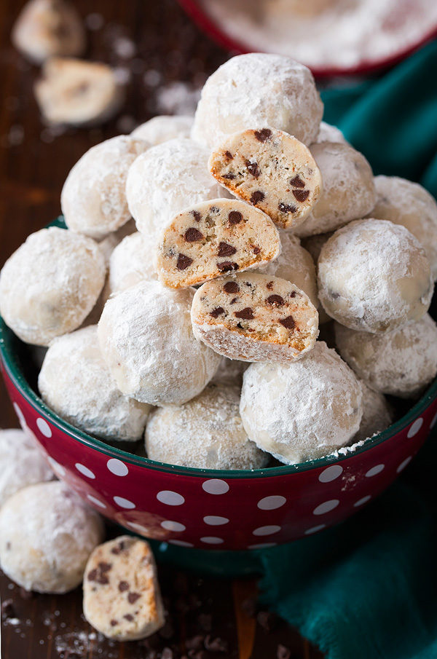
What is the real-world size of the snowball cookie at 258,99 at its longest?

Approximately 37 mm

Could you estimate how far the snowball cookie at 258,99 is from the camera?

Approximately 358 mm

